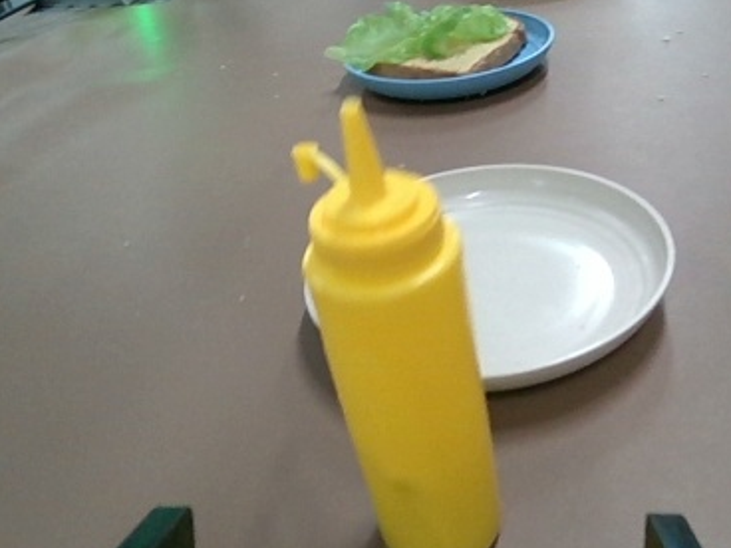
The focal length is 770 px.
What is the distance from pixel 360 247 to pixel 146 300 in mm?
300

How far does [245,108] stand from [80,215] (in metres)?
0.193

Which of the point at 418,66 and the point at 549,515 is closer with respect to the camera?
the point at 549,515

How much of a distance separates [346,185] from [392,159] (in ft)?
1.181

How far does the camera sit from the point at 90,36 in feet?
3.310

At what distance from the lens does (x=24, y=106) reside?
0.813 m

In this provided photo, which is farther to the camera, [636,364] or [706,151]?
[706,151]

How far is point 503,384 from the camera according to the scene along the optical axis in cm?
33.6

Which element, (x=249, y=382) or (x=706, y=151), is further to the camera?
(x=706, y=151)

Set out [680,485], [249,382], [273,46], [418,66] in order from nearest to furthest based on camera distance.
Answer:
[680,485] < [249,382] < [418,66] < [273,46]

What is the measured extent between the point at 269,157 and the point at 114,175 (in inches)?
4.92

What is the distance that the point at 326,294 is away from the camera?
21.9 cm

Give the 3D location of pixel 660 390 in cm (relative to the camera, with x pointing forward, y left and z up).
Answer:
(33.8, -13.5, -5.3)

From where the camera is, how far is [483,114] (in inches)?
24.43

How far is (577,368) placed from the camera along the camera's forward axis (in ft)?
1.102

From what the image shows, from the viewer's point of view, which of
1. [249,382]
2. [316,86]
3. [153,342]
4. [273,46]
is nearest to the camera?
[249,382]

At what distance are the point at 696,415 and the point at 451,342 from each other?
15.5 cm

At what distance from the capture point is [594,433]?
0.325 meters

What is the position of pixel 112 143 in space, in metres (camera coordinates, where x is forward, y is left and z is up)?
(0.696, 0.216, 0.113)

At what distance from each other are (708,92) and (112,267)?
46.5cm

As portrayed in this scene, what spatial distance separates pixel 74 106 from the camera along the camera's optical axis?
0.790 metres

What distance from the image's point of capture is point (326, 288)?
0.717 feet

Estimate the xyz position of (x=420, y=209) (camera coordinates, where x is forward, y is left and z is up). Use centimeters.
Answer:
(21.5, -1.6, 1.8)
